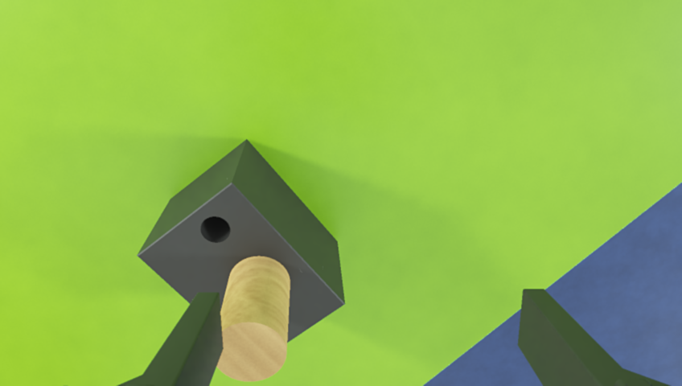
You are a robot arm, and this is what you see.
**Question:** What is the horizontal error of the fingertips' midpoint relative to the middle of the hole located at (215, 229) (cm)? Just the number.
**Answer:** 6

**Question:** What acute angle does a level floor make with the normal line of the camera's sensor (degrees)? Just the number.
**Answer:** 67

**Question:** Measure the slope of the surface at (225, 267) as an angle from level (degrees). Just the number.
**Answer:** 0

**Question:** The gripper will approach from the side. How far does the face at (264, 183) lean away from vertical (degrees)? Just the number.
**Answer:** 0

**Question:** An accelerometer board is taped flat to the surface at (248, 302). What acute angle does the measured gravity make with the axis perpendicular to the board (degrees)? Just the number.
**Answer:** 90

